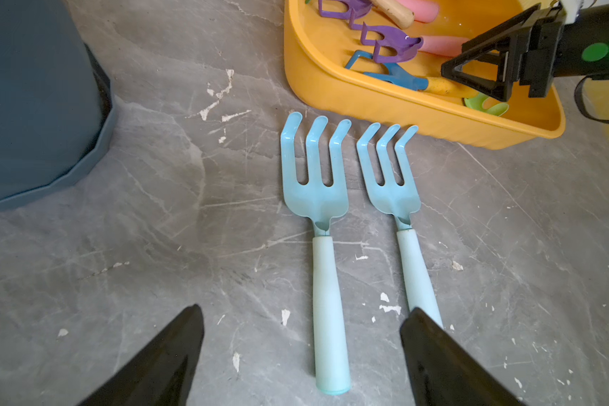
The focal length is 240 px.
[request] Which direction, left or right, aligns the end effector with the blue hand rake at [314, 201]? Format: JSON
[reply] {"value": "right"}
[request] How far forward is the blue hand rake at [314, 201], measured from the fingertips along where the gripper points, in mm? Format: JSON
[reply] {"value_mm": 126}
